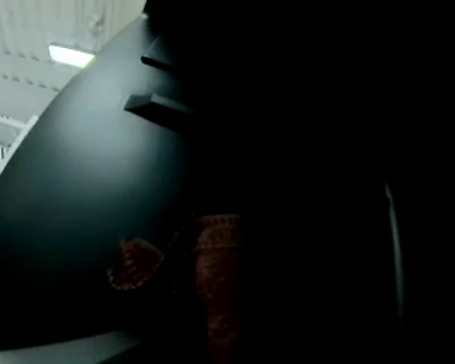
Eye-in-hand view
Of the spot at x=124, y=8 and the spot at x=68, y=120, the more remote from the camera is the spot at x=124, y=8.
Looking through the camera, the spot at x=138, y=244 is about 123 mm away.
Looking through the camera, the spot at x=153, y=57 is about 193 mm away.
